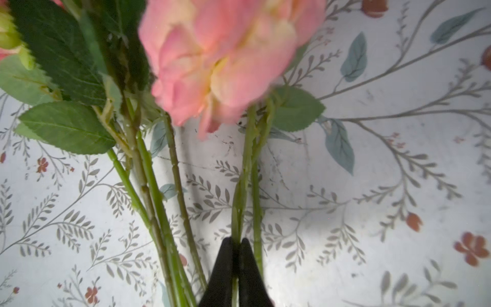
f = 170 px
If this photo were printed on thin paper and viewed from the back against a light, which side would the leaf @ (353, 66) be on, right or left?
left
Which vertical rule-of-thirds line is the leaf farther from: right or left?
left
